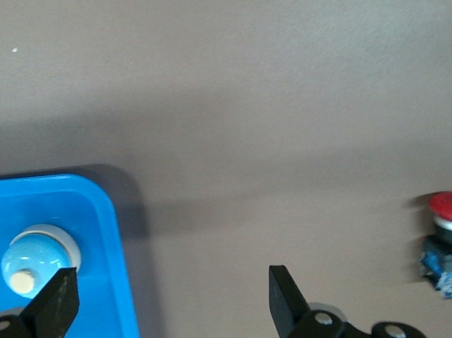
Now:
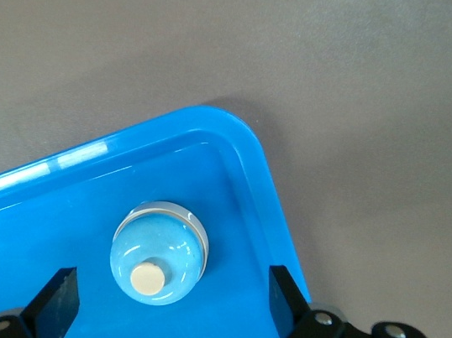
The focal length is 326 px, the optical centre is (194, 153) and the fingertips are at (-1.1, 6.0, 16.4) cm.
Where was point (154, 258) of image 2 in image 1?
[30, 269]
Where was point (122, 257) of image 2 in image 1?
[9, 263]
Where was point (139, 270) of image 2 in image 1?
[17, 275]
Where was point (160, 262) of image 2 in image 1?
[33, 272]
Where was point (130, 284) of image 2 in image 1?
[10, 283]
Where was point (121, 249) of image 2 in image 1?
[9, 257]
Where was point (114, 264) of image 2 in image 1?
[3, 266]
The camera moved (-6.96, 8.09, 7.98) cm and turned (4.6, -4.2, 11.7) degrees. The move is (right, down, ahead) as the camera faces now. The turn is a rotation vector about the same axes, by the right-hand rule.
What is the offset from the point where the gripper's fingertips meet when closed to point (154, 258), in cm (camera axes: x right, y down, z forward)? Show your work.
In image 1: (30, 269)
Lens distortion: small
Without the rotation = (30, 269) rotated by (-4.6, 4.2, -11.7) degrees = (83, 324)
Parallax in x = 83 − 154 = -71 px
Pixels from centre = 83 − 194 = -111 px
Depth = (focal length × move right − pixels from centre × move ahead) / parallax = (326 × (-6.96) − (-111) × 7.98) / (-71) = (-2268.96 − (-885.78)) / (-71) = -1383.18 / (-71) = 19.5 cm
Right of the camera = (x − centre x) × depth / focal length = (154 − 194) × 19.5 / 326 = -2.4 cm
Down from the camera = (y − centre y) × depth / focal length = (258 − 153) × 19.5 / 326 = 6.3 cm
Offset = (right, down, depth) − fingertips = (-2.4, 6.3, 19.5) − (-1.1, 6.0, 16.4) = (-1.3, 0.3, 3.1) cm
Between the fingers? no
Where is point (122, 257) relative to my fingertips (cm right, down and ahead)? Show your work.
In image 1: (9, 263)
Lens distortion: small
Without the rotation = (9, 263) rotated by (-4.6, 4.2, -11.7) degrees = (62, 322)
Parallax in y = 322 − 257 = 65 px
Pixels from centre = 322 − 153 = 169 px
Depth = (focal length × move down − pixels from centre × move ahead) / parallax = (326 × 8.09 − 169 × 7.98) / 65 = (2637.34 − 1348.62) / 65 = 1288.72 / 65 = 19.8 cm
Right of the camera = (x − centre x) × depth / focal length = (122 − 194) × 19.8 / 326 = -4.4 cm
Down from the camera = (y − centre y) × depth / focal length = (257 − 153) × 19.8 / 326 = 6.3 cm
Offset = (right, down, depth) − fingertips = (-4.4, 6.3, 19.8) − (-1.1, 6.0, 16.4) = (-3.3, 0.3, 3.4) cm
Between the fingers? no
